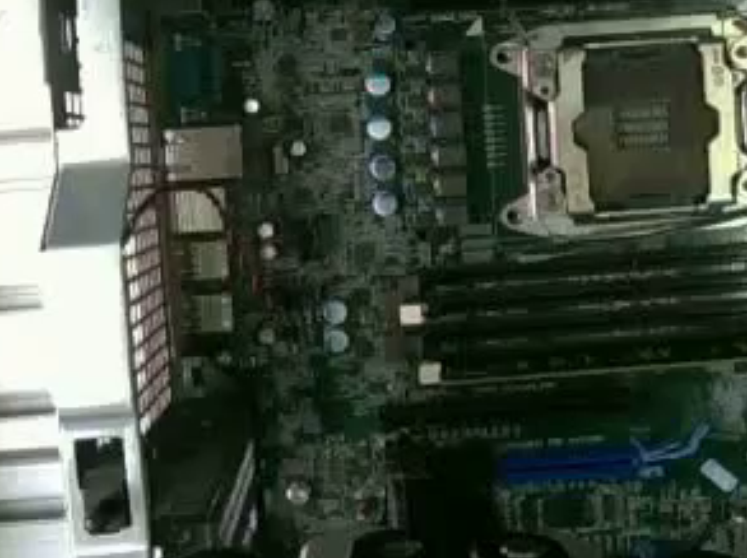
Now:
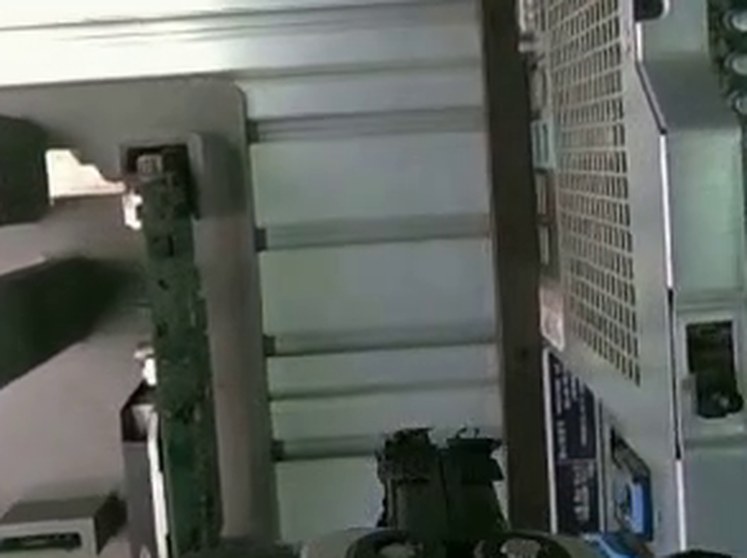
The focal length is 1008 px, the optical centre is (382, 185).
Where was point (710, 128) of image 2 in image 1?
[97, 244]
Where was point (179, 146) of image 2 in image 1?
out of view
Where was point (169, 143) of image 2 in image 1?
out of view
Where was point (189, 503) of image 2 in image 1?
out of view
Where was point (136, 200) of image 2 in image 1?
out of view
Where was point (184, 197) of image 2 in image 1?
out of view
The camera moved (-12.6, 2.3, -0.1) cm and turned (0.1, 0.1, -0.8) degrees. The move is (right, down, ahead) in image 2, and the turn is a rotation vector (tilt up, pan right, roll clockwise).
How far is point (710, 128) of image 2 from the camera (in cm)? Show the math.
Same point in image 1: (97, 244)
Lens distortion: small
Corrected for the turn = (97, 244) rotated by (-0.1, -0.1, 0.8) degrees = (94, 242)
Shift in x = 94 - 710 = -616 px
Pixels from centre = 94 - 382 = -288 px
Depth = (focal length * move right - pixels from centre * move ahead) / shift = (1008 * (-12.6) - (-288) * (-0.1)) / (-616) = (-12700.8 - 28.8) / (-616) = -12729.6 / (-616) = 20.7 cm
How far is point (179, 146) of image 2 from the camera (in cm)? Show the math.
Same point in image 1: out of view, so can't triangulate
Depth: about 32.6 cm
